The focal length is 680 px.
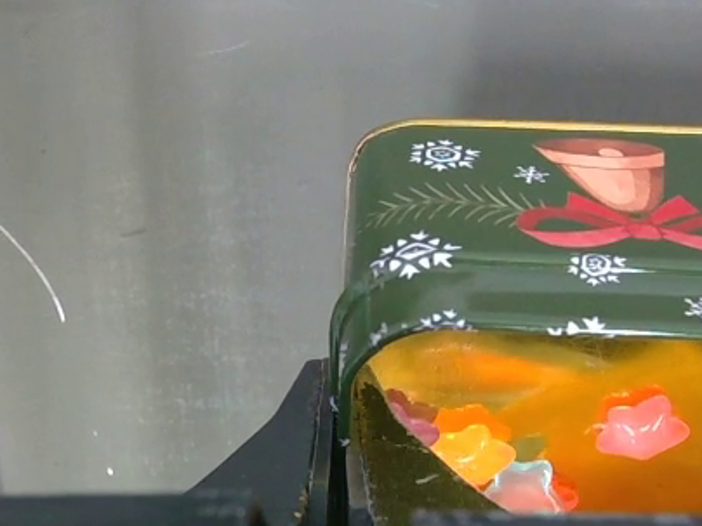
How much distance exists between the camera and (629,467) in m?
0.168

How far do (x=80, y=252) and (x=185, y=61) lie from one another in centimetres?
6.8

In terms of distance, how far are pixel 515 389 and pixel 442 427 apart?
0.020 metres

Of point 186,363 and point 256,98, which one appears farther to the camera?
point 186,363

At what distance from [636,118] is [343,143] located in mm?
83

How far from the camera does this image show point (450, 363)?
0.161 m

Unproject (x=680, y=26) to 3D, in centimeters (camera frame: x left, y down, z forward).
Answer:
(-8.9, -6.4, 18.7)

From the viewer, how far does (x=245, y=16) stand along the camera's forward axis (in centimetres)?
19.2

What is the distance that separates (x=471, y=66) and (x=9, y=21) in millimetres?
133

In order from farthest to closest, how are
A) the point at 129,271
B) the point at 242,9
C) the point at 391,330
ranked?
the point at 129,271 → the point at 242,9 → the point at 391,330

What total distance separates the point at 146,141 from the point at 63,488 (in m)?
0.127

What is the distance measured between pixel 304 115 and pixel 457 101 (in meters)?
0.044

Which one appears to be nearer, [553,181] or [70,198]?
[553,181]

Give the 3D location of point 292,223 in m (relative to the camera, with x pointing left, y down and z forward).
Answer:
(0.018, -0.012, 0.206)

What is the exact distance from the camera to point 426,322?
93 millimetres

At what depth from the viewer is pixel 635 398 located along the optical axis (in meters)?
0.162

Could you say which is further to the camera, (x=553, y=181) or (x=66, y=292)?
(x=66, y=292)

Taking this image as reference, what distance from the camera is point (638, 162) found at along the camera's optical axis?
0.116 metres

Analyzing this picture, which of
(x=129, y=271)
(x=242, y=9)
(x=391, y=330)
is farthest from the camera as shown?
(x=129, y=271)

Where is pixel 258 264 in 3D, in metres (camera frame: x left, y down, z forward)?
(0.029, 0.001, 0.210)

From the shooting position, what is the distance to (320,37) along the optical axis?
0.192m

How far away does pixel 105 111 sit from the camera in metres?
0.200

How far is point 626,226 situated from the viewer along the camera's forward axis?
0.103 m
